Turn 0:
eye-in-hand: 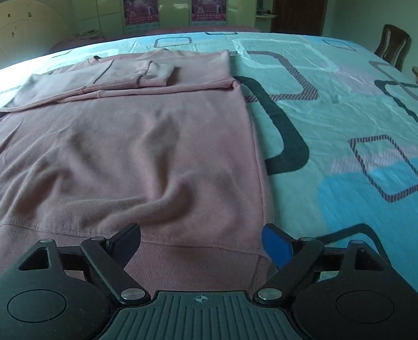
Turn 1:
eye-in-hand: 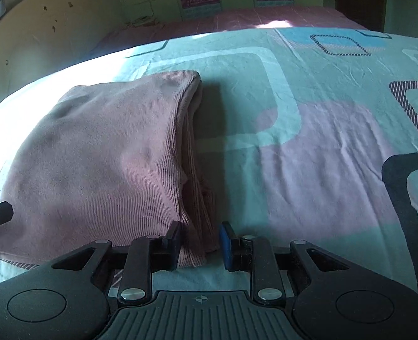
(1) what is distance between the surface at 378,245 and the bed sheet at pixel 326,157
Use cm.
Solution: roughly 9.3 cm
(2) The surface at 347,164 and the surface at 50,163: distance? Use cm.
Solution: roughly 29.6 cm
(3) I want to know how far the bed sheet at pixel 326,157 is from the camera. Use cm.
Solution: roughly 19.7 cm
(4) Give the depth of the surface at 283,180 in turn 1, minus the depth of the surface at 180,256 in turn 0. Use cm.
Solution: 2.8 cm
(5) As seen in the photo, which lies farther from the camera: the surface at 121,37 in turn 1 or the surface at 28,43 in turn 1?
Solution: the surface at 121,37 in turn 1
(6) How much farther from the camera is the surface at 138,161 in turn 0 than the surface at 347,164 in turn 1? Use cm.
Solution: 4.9 cm
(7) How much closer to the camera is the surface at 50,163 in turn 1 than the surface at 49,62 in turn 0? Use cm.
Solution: 36.2 cm
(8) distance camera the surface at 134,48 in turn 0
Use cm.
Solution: roughly 56.9 cm
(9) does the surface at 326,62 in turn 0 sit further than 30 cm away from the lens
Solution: yes
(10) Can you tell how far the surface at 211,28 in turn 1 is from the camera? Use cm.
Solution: roughly 131.9 cm
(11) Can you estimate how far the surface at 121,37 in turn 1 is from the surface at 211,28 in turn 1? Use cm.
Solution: roughly 74.0 cm
